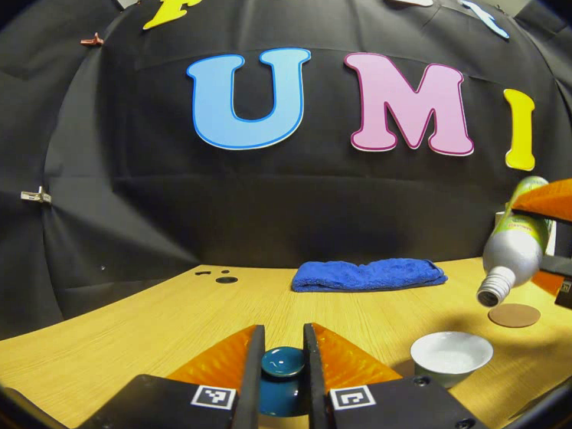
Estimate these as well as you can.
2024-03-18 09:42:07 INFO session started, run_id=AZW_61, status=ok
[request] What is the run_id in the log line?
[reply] AZW_61
[request] In this picture, how far from the camera is the wooden tabletop located at <117, 332> in cm?
[reply] 26.4 centimeters.
[request] So how far away from us is the spot at pixel <406, 250> in this picture in cm?
[reply] 63.0 centimeters.
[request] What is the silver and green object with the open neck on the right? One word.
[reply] Bottle
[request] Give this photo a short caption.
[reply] Robot grippers at work on a tabletop
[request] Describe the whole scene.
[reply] A gripper with orange fingers holds a teal object above a pale wooden table, while another orange gripper at the right tilts a bottle near a white bowl. A folded blue cloth lies towards the back of the table. Behind it hangs a black sheet decorated with large colourful letters.
[request] How far from the wooden tabletop located at <117, 332> is the folded blue towel located at <368, 275> in cm?
[reply] 54.6 centimeters.
